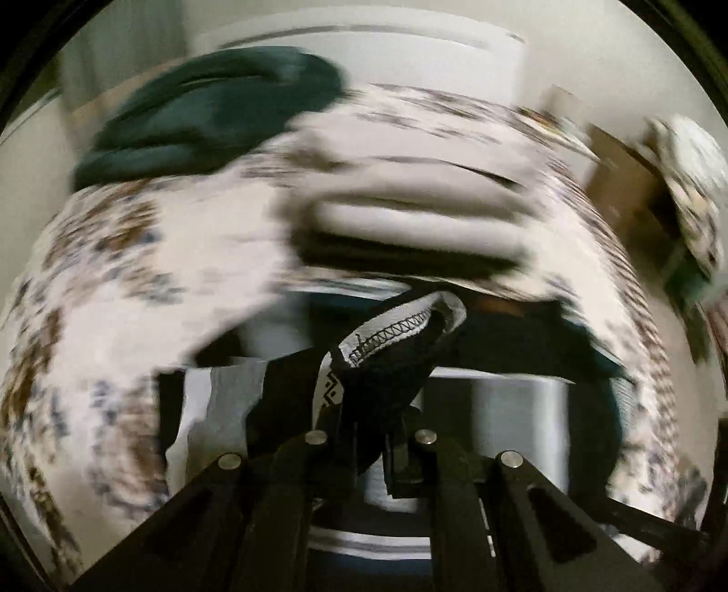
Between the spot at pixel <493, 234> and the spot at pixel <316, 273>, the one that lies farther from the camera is the spot at pixel <316, 273>.
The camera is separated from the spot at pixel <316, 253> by 0.328 m.
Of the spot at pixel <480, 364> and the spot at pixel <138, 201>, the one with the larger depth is the spot at pixel <138, 201>.
